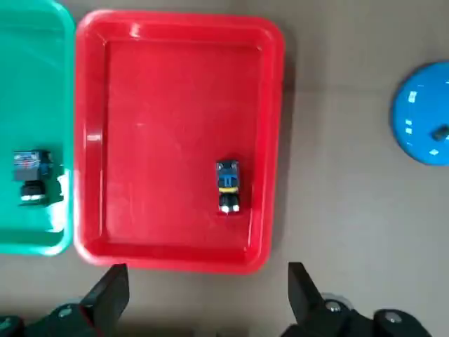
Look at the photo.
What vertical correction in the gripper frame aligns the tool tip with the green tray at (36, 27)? up by 22.1 cm
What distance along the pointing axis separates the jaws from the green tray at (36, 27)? 23.6 cm
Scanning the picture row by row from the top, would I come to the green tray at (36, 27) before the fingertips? yes
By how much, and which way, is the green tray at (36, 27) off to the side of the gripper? left by 24.8 cm
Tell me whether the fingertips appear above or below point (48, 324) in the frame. above
